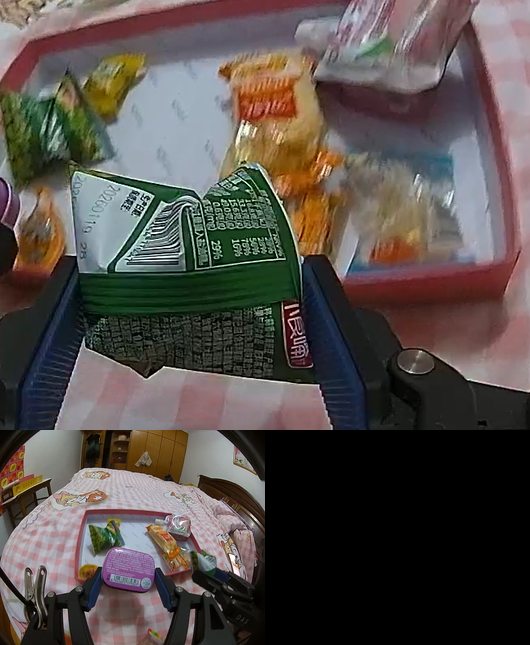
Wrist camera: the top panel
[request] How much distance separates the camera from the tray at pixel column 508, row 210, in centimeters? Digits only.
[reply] 16.5
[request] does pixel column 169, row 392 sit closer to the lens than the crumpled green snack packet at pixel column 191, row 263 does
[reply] No
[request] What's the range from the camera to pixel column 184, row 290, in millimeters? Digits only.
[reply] 104
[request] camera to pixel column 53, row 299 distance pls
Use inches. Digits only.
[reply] 3.7
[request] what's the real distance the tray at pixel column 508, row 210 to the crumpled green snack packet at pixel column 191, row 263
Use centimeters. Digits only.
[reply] 12.0
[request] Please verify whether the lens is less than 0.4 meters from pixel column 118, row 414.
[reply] Yes
